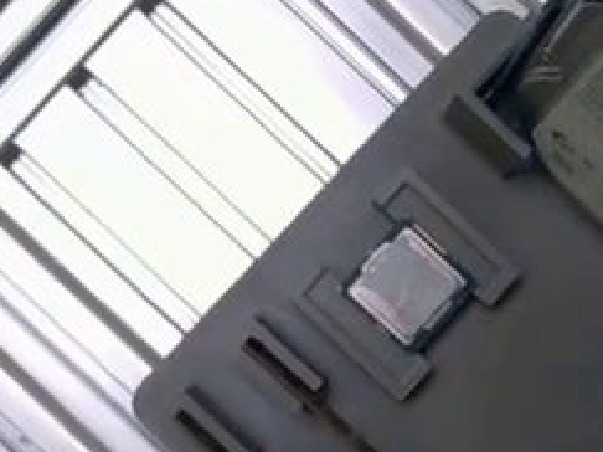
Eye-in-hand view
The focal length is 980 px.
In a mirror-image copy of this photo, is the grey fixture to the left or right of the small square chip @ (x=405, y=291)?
Left.
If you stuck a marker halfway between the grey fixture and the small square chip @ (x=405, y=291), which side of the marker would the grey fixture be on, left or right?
Right.
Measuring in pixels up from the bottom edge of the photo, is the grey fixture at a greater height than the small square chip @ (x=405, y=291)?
No.
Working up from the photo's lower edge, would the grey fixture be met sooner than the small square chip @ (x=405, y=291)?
Yes.
